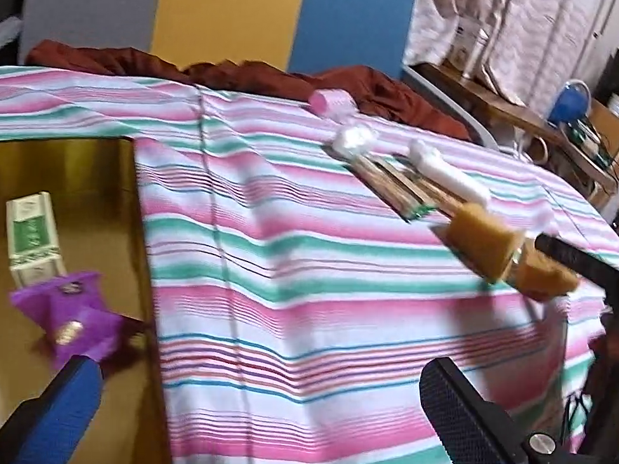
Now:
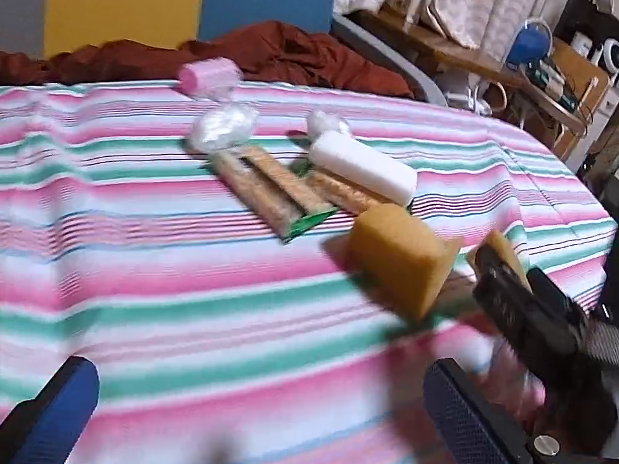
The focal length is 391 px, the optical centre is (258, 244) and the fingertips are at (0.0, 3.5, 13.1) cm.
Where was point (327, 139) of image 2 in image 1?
[429, 158]
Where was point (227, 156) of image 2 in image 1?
[363, 159]
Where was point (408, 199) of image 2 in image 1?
[486, 205]
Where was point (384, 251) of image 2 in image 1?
[478, 229]
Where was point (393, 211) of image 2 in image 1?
[480, 207]
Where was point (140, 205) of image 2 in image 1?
[307, 181]
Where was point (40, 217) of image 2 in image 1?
[230, 176]
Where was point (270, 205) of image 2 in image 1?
[397, 195]
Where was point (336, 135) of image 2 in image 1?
[433, 157]
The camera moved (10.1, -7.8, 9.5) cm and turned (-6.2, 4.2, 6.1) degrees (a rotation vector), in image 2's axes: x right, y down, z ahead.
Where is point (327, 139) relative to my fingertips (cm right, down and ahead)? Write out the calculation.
In image 1: (429, 158)
Lens distortion: too large to triangulate
Depth by eye ≈ 33.6 cm
Right of the camera ≈ 6.1 cm
Down from the camera ≈ -9.3 cm
Offset = (right, down, depth) - fingertips = (6.1, -9.3, 33.6) - (0.0, 3.5, 13.1) = (6.1, -12.8, 20.5) cm
Would the fingertips close on that exact spot? no
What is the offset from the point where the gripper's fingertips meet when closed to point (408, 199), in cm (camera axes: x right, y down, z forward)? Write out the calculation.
In image 1: (486, 205)
Lens distortion: too large to triangulate
Depth by eye ≈ 31.5 cm
Right of the camera ≈ 12.8 cm
Down from the camera ≈ -3.9 cm
Offset = (right, down, depth) - fingertips = (12.8, -3.9, 31.5) - (0.0, 3.5, 13.1) = (12.8, -7.4, 18.4) cm
Would the fingertips close on that exact spot? no
